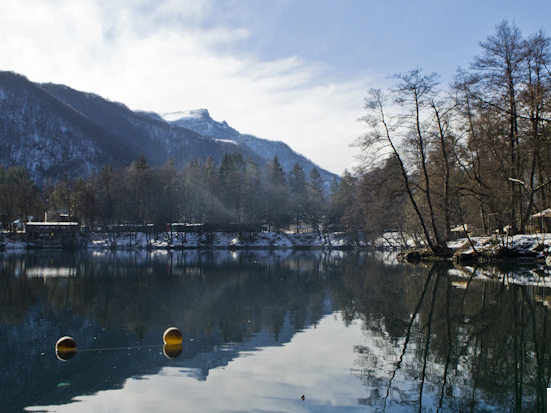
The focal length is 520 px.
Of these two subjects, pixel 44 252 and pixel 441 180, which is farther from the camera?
pixel 44 252

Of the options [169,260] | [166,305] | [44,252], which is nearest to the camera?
[166,305]

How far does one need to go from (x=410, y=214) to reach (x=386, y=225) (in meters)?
20.8

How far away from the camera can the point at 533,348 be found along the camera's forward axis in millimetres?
9295

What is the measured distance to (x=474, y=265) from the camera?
32.2 m

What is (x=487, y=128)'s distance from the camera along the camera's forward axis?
115 ft

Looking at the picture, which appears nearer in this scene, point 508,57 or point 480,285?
point 480,285

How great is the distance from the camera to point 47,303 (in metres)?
18.3

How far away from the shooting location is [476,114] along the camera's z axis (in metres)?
37.3

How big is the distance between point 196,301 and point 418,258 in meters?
26.0

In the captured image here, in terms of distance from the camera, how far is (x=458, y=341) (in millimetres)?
10139

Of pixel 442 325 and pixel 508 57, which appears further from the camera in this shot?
pixel 508 57

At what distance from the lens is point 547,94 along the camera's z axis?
59.9 ft

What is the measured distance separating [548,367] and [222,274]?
24.2 m

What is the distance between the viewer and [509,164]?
37.6m

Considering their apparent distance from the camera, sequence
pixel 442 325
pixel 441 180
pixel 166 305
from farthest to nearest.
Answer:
1. pixel 441 180
2. pixel 166 305
3. pixel 442 325

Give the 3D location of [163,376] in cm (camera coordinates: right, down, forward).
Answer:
(-184, 281, 856)

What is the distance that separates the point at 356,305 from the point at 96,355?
8.57 meters

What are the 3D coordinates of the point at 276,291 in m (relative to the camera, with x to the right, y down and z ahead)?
(0.05, 3.46, 21.01)

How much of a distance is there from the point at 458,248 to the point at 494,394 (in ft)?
106

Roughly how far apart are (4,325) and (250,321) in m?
6.46

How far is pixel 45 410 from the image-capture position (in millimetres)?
7143

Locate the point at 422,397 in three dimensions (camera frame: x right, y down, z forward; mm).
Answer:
(2001, 2598, 6976)
